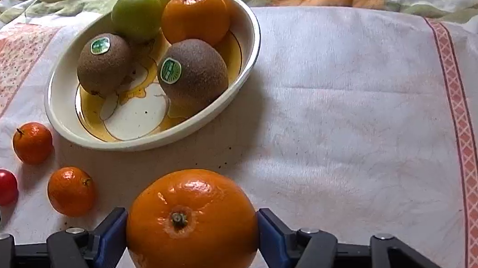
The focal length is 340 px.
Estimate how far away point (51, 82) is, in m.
0.308
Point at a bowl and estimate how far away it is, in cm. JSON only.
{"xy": [137, 118], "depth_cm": 28.7}
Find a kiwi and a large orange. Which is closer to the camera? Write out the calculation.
Kiwi: pixel (193, 72), depth ≈ 24.3 cm
Large orange: pixel (190, 227), depth ≈ 11.3 cm
Comparison: 11.3 < 24.3
Answer: large orange
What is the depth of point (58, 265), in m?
0.074
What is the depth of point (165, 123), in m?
0.275
